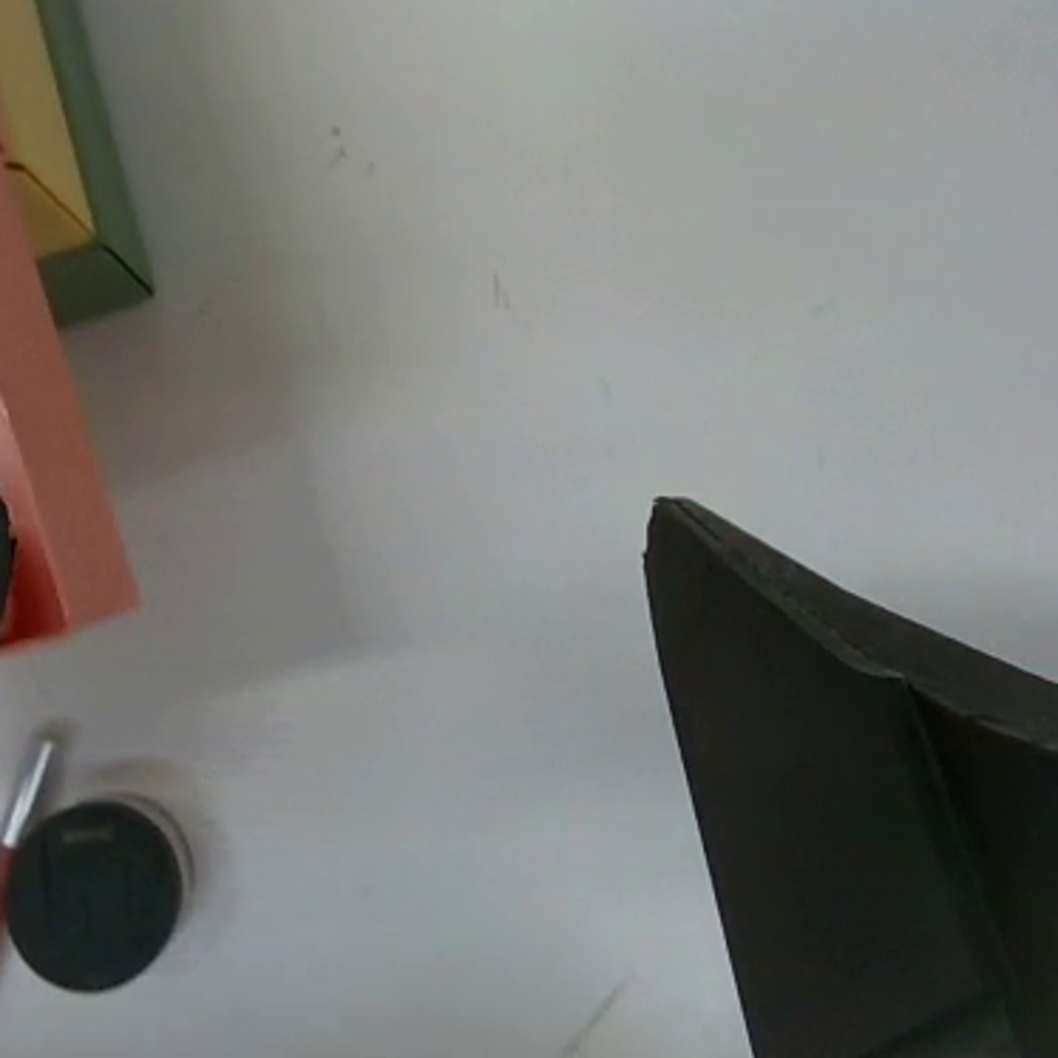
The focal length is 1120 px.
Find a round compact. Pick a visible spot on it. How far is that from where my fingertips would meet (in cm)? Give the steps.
Where the fingertips would meet: at (321, 523), depth ≈ 14.9 cm
Round compact: at (97, 892), depth ≈ 38.2 cm
Ahead = object depth − fingertip depth = 38.2 − 14.9 = 23.3 cm
Right of the fingertips ≈ -8.7 cm
Down from the fingertips ≈ 15.8 cm
Distance = √(ahead² + right² + down²) = √(23.3² + (-8.7)² + 15.8²) = 29.5 cm
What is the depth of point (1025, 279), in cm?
41.7
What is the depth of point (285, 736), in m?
0.411
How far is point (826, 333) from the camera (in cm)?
42.0
